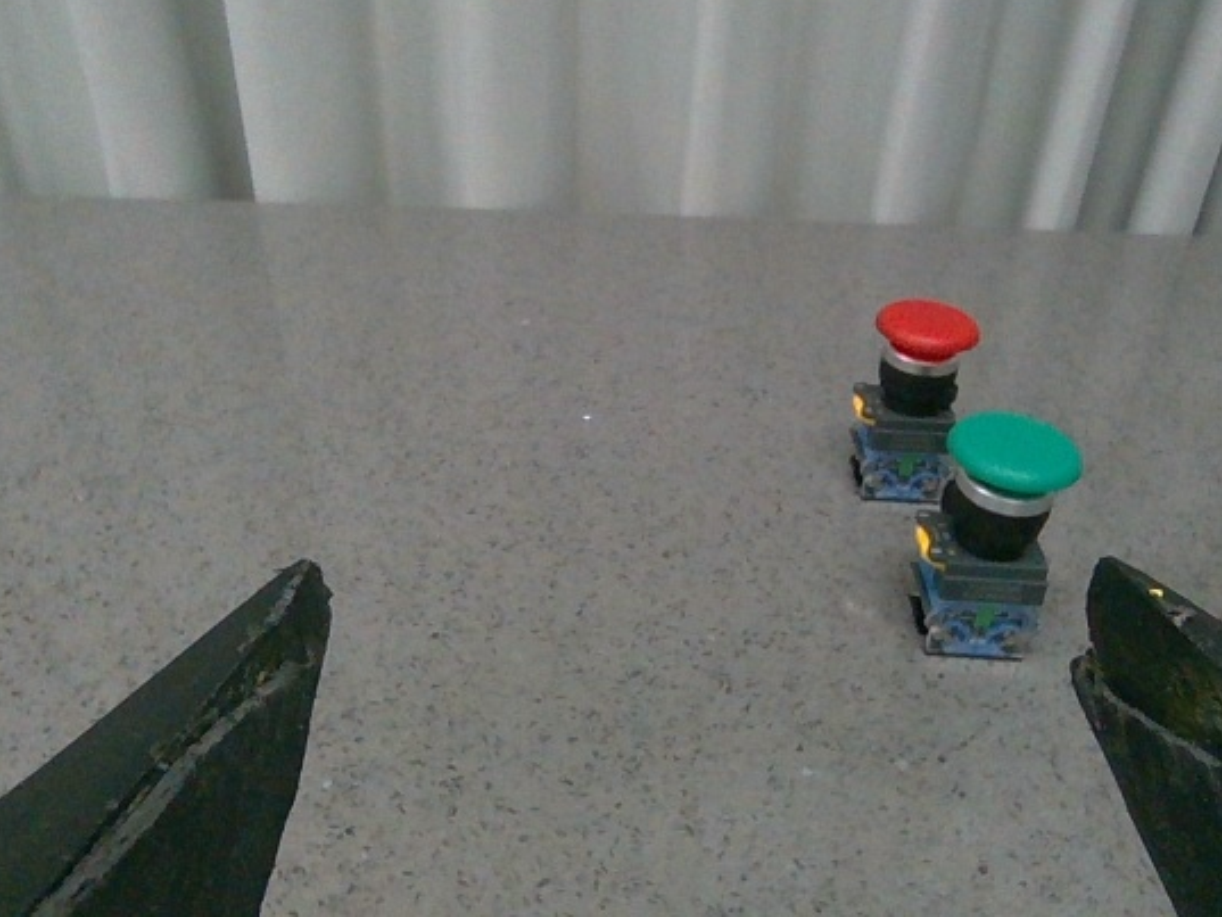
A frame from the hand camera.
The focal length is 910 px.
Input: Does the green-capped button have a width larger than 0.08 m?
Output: no
